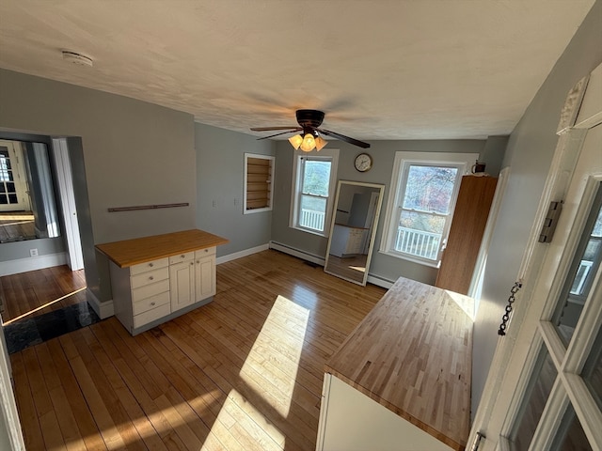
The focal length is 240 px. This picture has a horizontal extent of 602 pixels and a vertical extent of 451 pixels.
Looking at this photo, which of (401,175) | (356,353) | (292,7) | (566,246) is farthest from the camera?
(401,175)

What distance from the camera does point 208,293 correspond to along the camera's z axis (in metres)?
3.11

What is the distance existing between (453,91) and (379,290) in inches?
121

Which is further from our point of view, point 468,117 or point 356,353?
point 468,117

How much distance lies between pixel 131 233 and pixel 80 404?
5.36ft

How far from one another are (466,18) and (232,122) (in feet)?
9.68

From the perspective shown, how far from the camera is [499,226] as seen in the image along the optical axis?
1.69 m

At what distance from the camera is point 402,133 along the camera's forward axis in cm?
305

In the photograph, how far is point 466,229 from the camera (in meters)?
2.65

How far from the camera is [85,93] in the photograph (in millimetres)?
2268

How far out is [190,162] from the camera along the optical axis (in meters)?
3.17

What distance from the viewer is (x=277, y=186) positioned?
16.6 feet

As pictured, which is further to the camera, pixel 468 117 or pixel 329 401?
pixel 468 117

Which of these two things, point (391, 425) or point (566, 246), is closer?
point (566, 246)

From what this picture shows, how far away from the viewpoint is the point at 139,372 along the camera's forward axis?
82.0 inches

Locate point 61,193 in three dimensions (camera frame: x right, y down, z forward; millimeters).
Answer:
(-3443, -467, 3488)

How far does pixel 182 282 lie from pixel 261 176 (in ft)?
9.02

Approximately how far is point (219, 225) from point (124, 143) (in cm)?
193

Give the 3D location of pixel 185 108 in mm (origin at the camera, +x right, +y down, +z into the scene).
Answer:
(-1293, -1314, 2723)

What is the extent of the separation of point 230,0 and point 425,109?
1.64 metres

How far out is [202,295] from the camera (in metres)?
3.04

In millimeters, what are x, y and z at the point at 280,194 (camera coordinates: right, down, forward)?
(-420, -635, 5039)

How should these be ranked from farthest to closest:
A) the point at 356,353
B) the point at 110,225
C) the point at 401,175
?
the point at 401,175
the point at 110,225
the point at 356,353
